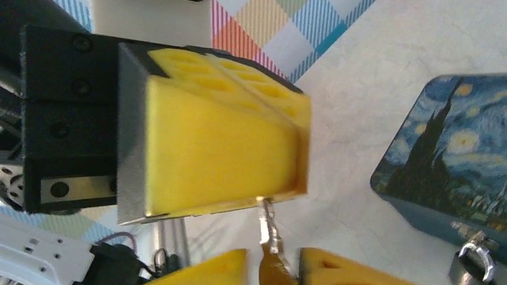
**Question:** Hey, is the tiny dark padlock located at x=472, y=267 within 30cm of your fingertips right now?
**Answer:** Yes.

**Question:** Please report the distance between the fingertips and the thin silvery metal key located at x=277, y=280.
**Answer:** 0.9cm.

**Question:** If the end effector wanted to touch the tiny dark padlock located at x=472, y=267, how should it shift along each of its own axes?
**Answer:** Right 14.4cm, down 11.4cm, forward 10.6cm.

